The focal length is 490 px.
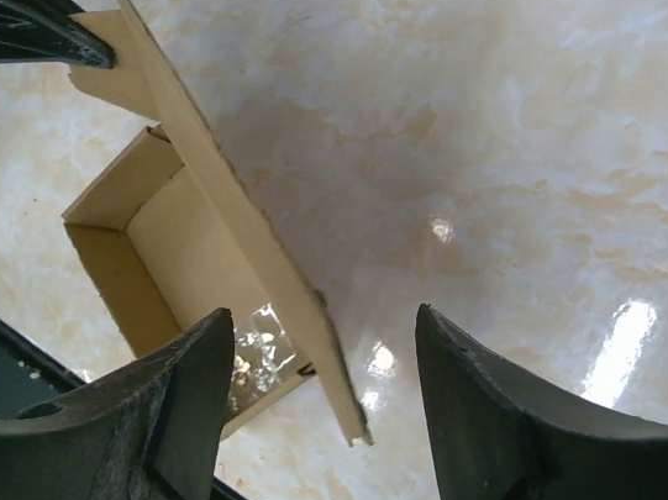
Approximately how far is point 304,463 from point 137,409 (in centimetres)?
26.8

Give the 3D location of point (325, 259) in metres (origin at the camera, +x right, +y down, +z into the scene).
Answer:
(-0.006, 0.006, 0.313)

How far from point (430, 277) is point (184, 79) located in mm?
229

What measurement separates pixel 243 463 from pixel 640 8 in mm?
364

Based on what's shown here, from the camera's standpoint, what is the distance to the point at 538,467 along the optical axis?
0.062m

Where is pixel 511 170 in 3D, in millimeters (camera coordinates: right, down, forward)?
(101, -45, 273)

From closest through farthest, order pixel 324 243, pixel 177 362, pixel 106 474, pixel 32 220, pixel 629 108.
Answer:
pixel 106 474 → pixel 177 362 → pixel 629 108 → pixel 324 243 → pixel 32 220

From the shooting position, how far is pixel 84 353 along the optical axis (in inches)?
15.31

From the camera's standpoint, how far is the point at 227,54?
34.2 centimetres

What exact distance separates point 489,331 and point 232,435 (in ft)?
0.622

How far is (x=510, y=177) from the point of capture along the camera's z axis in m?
0.273

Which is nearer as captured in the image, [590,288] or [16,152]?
[590,288]

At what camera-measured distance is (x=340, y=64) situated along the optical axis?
31.1 centimetres

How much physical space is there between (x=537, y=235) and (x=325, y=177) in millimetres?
134

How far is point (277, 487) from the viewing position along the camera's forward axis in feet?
1.064

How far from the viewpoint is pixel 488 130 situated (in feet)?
0.910

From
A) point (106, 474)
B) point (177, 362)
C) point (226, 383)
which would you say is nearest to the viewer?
point (106, 474)

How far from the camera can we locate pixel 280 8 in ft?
1.074

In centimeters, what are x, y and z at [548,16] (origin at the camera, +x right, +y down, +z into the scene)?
(12.0, -13.0, 26.6)

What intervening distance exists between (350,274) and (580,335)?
136mm

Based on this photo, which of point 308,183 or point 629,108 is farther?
point 308,183

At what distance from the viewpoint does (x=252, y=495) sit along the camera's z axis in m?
0.331

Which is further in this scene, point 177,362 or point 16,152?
point 16,152
